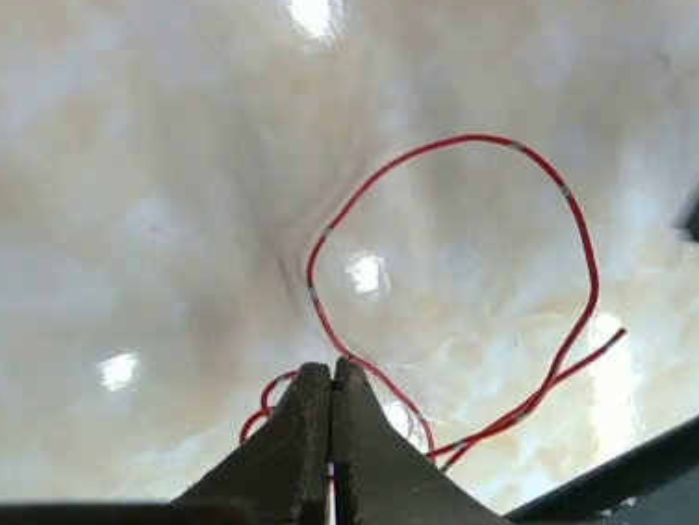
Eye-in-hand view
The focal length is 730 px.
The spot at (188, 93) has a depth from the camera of 15.1 centimeters.
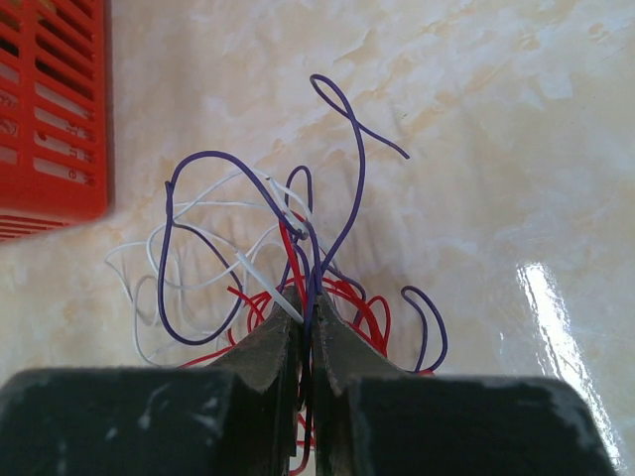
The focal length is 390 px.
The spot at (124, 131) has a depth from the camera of 26.2 centimeters.
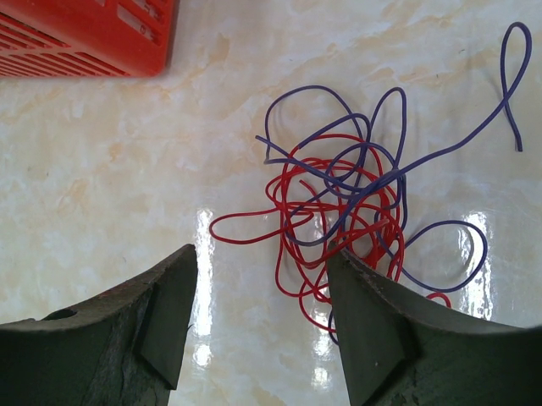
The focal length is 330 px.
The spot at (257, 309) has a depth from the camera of 21.2 centimeters.
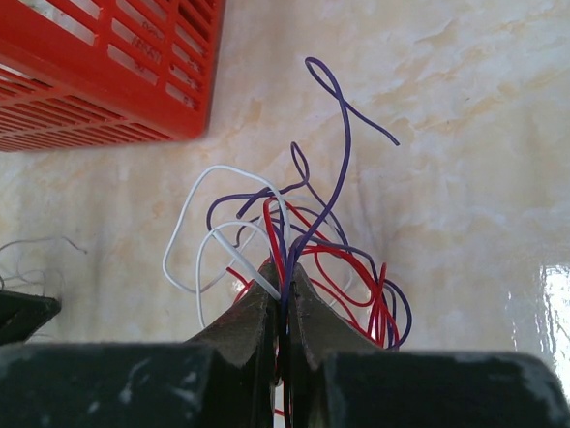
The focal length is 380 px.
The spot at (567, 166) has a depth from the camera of 20.1 centimeters.
